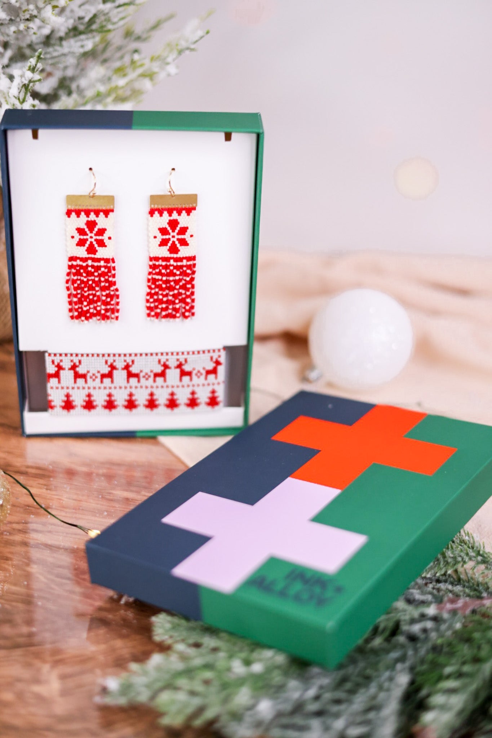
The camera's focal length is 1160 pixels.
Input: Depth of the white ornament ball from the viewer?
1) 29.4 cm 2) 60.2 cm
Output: 2
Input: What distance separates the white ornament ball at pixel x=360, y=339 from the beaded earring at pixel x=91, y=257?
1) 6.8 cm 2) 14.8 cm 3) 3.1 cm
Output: 2
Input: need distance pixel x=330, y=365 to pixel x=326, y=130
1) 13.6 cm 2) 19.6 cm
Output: 2
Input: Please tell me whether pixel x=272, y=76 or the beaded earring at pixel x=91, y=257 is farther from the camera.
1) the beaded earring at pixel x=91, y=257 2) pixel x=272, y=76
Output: 2
